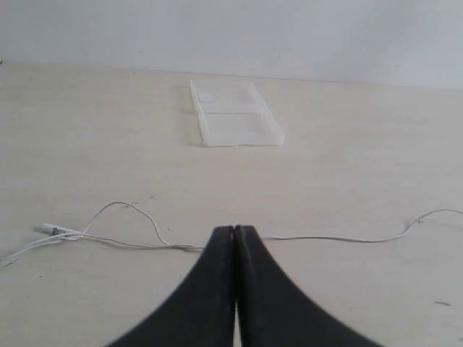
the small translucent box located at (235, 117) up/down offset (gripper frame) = down: 2.4 inches
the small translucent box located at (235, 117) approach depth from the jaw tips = 16.8 inches
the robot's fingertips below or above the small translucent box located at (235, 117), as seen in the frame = below
